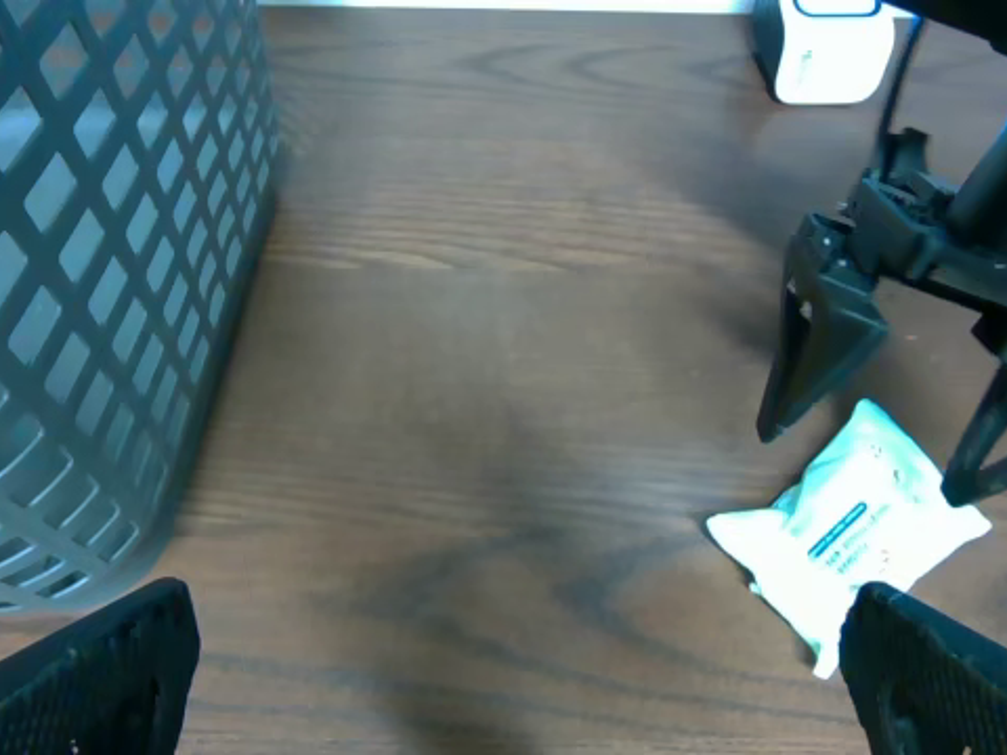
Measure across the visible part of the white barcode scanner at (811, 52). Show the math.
True span ≈ 10.9 cm
Edges: (754, 52), (890, 52)
Span in pixels = 890 − 754 = 136 px
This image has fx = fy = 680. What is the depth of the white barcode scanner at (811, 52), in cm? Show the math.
Distance = focal length × true span ÷ span in pixels = 680 × 10.9 ÷ 136 = 54.5 cm
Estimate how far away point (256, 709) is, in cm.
29.8
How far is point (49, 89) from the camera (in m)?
0.21
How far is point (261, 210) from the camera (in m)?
0.43
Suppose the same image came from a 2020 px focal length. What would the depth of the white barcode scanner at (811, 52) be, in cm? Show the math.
Distance = focal length × true span ÷ span in pixels = 2020 × 10.9 ÷ 136 = 161.9 cm
